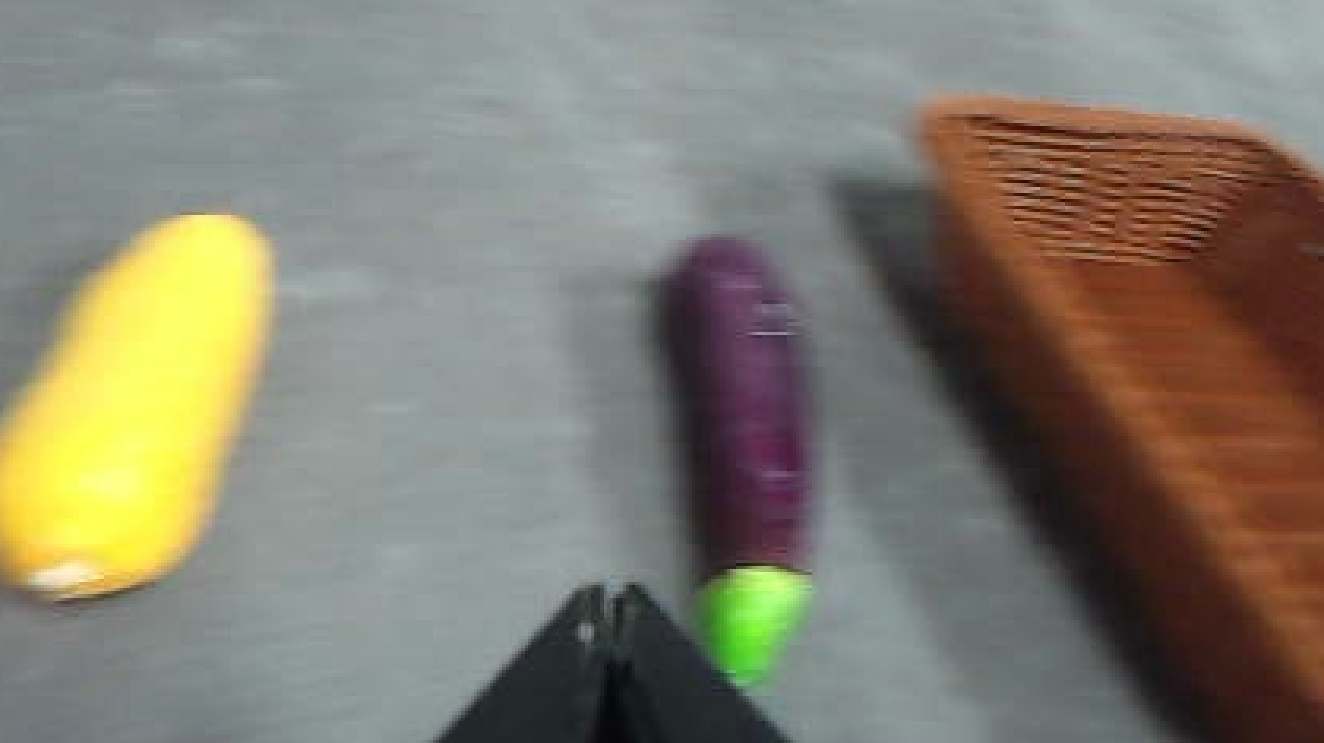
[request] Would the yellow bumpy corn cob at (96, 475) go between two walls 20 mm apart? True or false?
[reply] False
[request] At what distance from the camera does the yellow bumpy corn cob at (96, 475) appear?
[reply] 32.3 cm
